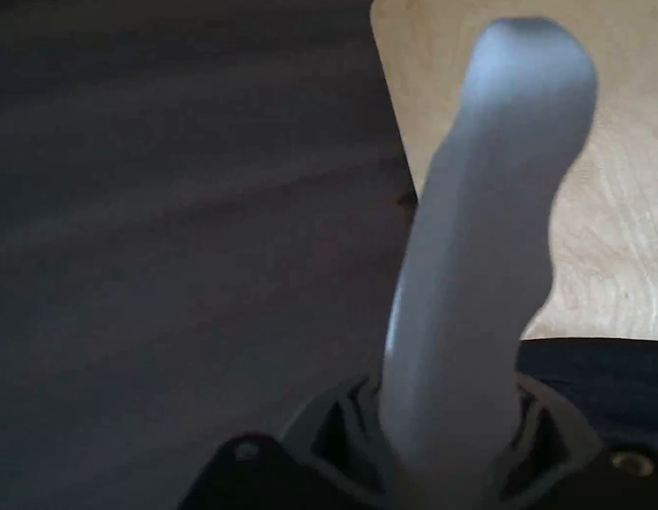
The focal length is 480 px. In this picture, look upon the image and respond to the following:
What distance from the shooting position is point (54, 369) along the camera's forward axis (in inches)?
37.14

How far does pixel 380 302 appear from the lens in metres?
1.188

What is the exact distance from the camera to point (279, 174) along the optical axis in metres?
1.057

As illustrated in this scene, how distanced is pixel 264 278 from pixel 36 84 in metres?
0.567

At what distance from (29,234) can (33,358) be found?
0.753 ft

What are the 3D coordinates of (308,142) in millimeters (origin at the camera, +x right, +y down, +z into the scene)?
(-53, -247, 1071)

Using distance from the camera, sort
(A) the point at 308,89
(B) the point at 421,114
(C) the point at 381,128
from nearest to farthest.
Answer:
(B) the point at 421,114
(A) the point at 308,89
(C) the point at 381,128

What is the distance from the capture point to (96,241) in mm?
942

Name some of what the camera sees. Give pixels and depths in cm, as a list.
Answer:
- white lint roller (485, 219): 7.9 cm

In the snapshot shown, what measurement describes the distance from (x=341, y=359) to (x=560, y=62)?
1127 millimetres

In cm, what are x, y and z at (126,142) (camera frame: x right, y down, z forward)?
(-38.7, -20.8, 93.9)

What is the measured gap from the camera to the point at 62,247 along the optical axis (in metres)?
0.922

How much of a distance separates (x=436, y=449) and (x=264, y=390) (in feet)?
3.496

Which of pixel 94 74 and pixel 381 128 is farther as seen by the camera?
pixel 381 128

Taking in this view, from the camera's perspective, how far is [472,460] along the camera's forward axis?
0.275ft

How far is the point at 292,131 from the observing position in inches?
41.44

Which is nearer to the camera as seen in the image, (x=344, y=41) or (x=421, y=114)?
(x=421, y=114)

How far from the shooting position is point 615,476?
67mm
